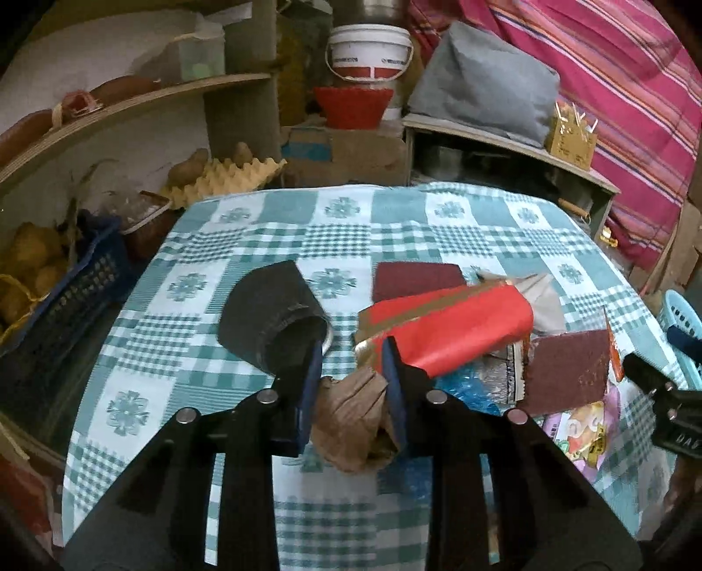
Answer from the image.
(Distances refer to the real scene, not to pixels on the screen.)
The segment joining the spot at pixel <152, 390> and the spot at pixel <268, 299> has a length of thirteen centimetres.
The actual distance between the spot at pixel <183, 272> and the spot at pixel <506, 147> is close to eighty-one centimetres.
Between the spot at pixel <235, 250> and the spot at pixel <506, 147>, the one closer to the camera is the spot at pixel <235, 250>.
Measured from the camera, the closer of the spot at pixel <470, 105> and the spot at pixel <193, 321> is the spot at pixel <193, 321>.
